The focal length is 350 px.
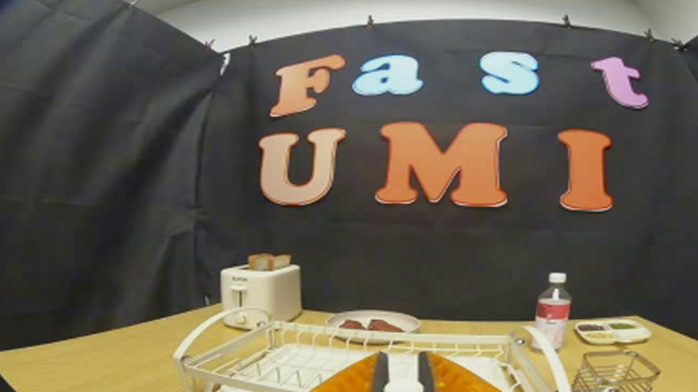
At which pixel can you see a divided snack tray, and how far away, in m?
(611, 331), 0.526 m

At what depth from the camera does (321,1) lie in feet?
4.377

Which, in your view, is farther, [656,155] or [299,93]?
[299,93]

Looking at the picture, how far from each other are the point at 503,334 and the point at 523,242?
10.79 inches

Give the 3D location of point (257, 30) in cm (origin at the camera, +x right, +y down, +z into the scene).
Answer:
(-42.9, -85.6, 138.4)

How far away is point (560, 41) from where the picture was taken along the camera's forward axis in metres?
0.835

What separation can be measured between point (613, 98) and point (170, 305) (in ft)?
5.163

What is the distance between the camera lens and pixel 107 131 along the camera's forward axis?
864mm

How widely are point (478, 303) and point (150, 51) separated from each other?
136.6 cm

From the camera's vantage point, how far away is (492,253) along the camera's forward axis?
813 mm

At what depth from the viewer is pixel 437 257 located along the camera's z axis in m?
0.858

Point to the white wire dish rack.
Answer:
(234, 363)

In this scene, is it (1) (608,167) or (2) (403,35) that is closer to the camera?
(1) (608,167)

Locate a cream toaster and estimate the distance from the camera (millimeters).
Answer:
(262, 289), 697 millimeters

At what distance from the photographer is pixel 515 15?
3.595 ft

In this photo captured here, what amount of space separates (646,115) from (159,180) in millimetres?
1535

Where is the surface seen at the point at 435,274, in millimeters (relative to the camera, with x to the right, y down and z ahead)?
(218, 227, 852)

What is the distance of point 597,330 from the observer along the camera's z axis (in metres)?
0.551

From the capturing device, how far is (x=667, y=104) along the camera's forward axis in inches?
27.20

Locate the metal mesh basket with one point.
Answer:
[611, 386]

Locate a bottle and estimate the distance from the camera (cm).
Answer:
[552, 310], 49.6 cm

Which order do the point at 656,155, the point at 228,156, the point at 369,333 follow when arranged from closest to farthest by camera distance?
the point at 369,333 → the point at 656,155 → the point at 228,156
